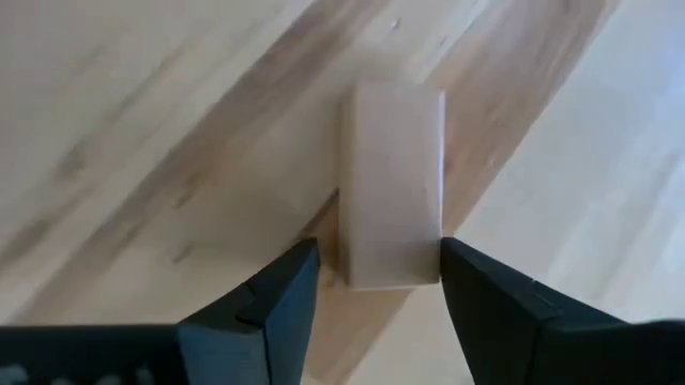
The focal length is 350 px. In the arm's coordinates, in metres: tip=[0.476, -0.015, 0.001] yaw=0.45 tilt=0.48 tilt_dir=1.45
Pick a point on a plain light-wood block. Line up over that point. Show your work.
Plain light-wood block: at (391, 182)
Spot straight below the gripper: (384, 252)
Offset right in the image ≈ -0.001 m
Offset up in the image ≈ 0.021 m
Image right, in the arm's axes = (cos(yaw), sin(yaw)) = (cos(0.45), sin(0.45)) = (0.900, 0.435)
Image up, in the arm's axes = (-sin(yaw), cos(yaw)) = (-0.435, 0.900)
Move = offset right · image right + offset up · image up = -0.001 · (0.900, 0.435) + 0.021 · (-0.435, 0.900) = (-0.010, 0.018) m
Target = tip + move = (0.476, -0.015) + (-0.010, 0.018) = (0.466, 0.003) m
Length of the move = √((-0.010)² + 0.018²) = 0.021 m
Lined up to begin with (within 0.02 m)? 0.021 ≥ 0.02, so no
